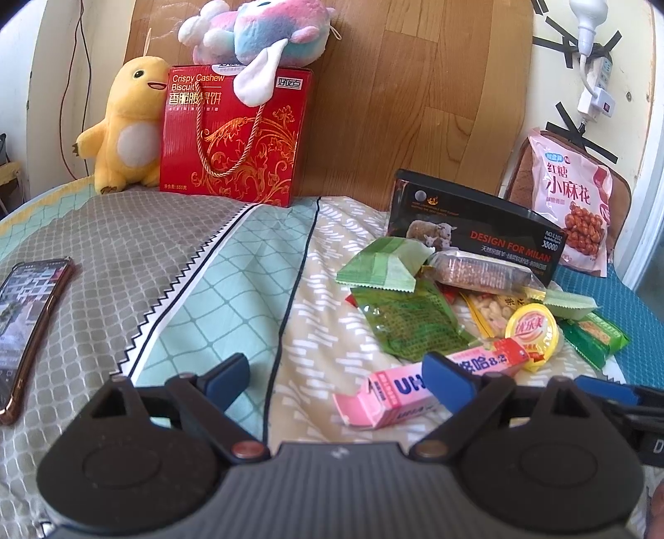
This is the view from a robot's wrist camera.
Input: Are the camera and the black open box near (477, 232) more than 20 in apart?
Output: no
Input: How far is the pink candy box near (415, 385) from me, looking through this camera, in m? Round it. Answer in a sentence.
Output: From the viewpoint of this photo, the pink candy box near (415, 385) is 0.14 m away.
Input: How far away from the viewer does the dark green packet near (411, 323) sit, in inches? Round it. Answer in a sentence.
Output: The distance between the lens and the dark green packet near (411, 323) is 8 in.
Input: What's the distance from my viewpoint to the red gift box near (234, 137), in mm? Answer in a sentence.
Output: The distance from the camera to the red gift box near (234, 137) is 356 mm.
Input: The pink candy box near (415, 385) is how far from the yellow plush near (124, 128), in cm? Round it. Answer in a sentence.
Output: A string stretched from the yellow plush near (124, 128) to the pink candy box near (415, 385) would measure 47 cm.
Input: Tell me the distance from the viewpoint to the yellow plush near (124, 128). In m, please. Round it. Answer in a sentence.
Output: The range from the camera to the yellow plush near (124, 128) is 0.31 m.
